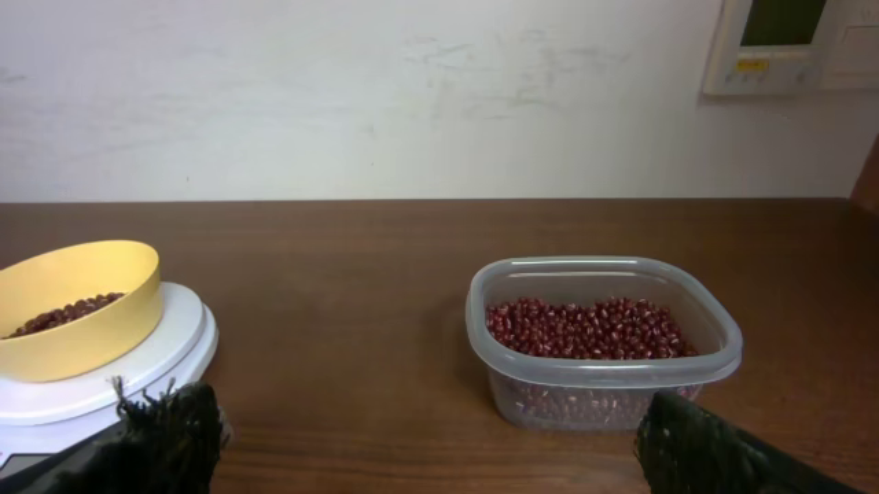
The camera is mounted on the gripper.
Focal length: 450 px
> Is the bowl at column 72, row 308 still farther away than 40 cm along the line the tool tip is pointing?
nope
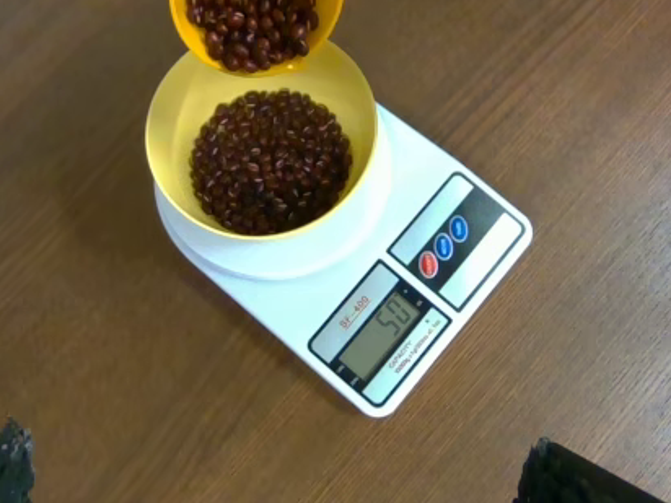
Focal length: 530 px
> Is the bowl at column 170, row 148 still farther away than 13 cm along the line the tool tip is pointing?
yep
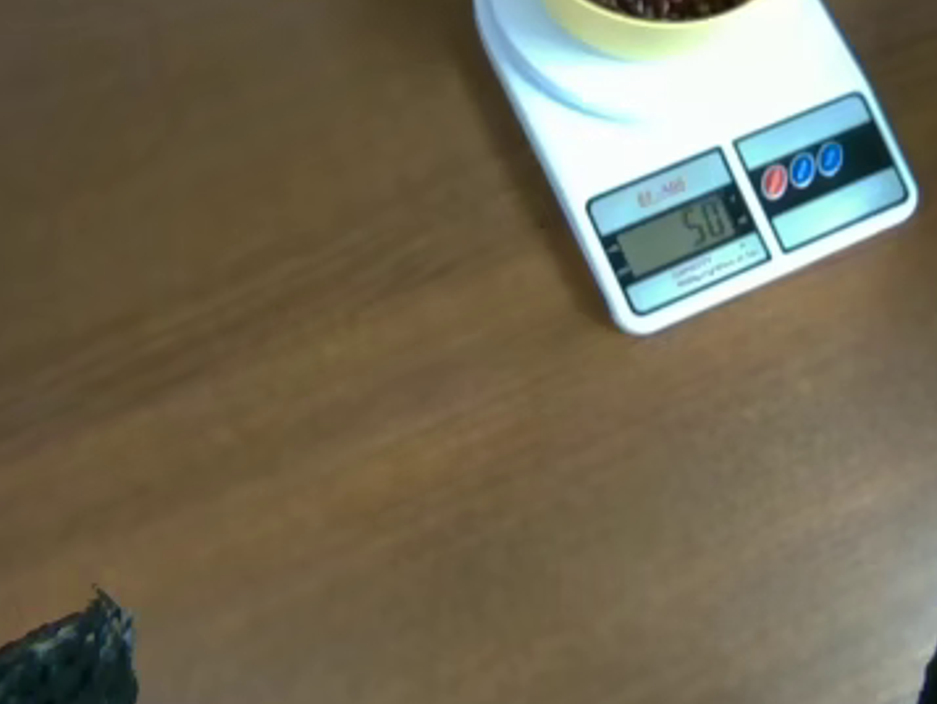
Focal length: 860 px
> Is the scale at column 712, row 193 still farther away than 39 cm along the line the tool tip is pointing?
nope
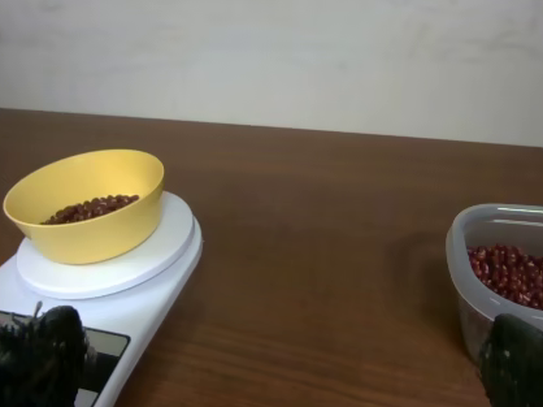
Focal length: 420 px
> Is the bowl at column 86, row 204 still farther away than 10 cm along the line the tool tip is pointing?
yep
